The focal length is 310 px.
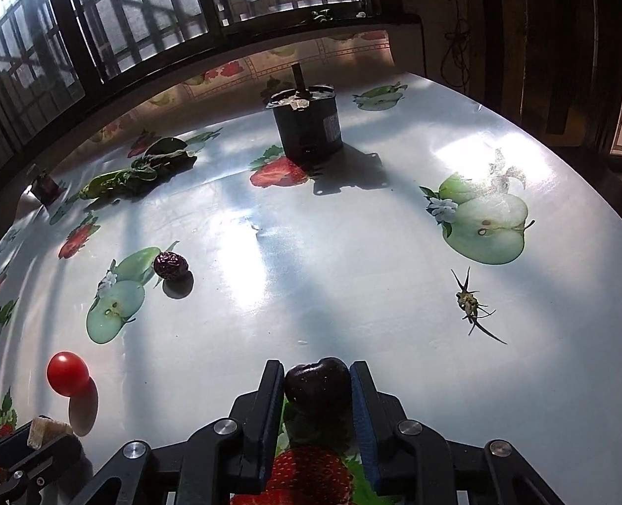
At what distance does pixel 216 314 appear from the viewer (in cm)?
16.5

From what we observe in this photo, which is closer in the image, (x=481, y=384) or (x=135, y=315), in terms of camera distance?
(x=481, y=384)

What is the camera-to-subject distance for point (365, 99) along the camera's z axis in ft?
1.220

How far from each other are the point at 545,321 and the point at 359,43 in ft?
1.635

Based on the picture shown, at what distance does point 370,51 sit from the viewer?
43.3 centimetres

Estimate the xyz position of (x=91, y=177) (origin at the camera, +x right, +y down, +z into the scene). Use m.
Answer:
(-0.425, -0.162, 0.468)

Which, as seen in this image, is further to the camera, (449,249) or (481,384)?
(449,249)

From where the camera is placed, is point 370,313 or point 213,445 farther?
point 370,313

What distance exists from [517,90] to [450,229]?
3.518 ft

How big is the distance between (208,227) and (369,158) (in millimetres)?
148

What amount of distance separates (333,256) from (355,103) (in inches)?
11.11

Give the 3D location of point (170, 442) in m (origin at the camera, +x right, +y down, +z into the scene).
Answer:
(-0.069, 0.089, 0.114)

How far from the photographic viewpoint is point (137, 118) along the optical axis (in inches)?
19.39

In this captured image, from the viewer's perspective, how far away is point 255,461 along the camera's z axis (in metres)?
0.063

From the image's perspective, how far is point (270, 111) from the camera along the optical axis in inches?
16.24

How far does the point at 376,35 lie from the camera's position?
1.337 ft

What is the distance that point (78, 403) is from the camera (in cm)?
13.6
